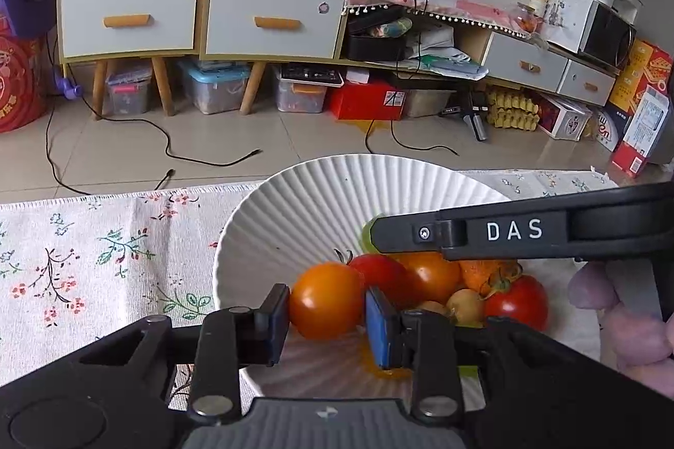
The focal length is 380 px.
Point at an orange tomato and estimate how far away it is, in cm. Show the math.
Pixel: (327, 296)
Edges: (325, 339), (327, 262)
Span in the image = √((327 − 325)² + (339 − 262)²) = 77 px
True span ≈ 3.2 cm
Distance from the camera = focal length × true span ÷ span in the image = 380 × 3.2 ÷ 77 = 15.8 cm
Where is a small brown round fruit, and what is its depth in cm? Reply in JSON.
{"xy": [467, 308], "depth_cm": 16.8}
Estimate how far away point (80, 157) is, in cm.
77.2
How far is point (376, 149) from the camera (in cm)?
103.0
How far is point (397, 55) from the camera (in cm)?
100.7
